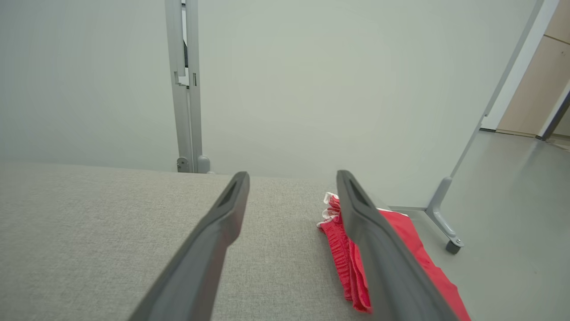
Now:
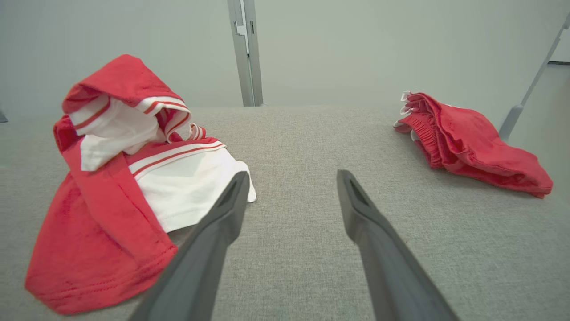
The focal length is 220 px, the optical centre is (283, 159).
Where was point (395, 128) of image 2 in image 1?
[318, 228]
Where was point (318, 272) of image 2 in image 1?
out of view
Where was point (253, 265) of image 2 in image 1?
out of view
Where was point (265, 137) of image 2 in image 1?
[161, 234]
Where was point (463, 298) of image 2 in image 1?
out of view
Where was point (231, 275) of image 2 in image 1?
out of view
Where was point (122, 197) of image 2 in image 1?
out of view
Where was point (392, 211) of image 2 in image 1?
out of view
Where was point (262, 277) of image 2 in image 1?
out of view
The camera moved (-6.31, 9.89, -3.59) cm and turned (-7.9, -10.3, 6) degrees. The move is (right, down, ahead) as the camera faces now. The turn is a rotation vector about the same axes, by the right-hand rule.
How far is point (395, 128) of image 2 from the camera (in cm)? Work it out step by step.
In image 1: (318, 228)
Lens distortion: small
With the camera's turn undone = (318, 228) rotated by (7.9, 10.3, -6) degrees = (364, 192)
Disparity in y = 192 - 128 = 64 px
Pixels from centre = 192 - 159 = 33 px
Depth = (focal length * move down - pixels from centre * move ahead) / disparity = (220 * 9.89 - 33 * (-3.59)) / 64 = (2175.8 - (-118.47)) / 64 = 2294.27 / 64 = 35.8 cm
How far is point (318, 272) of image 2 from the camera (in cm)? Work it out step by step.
In image 1: out of view, so can't triangulate
Depth ≈ 17.6 cm
